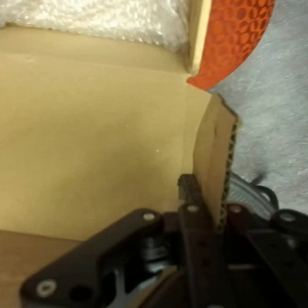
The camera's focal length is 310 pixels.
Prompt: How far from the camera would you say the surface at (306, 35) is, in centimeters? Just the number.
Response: 82.7

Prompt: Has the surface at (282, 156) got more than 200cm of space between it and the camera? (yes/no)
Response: No.

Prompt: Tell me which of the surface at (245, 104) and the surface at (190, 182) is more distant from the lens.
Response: surface at (245, 104)

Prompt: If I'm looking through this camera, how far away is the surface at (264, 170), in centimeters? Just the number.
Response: 109.0

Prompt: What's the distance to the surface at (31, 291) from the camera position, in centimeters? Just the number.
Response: 8.2

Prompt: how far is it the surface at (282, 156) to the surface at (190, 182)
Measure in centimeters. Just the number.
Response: 98.8

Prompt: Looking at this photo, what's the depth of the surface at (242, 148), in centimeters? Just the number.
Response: 104.0

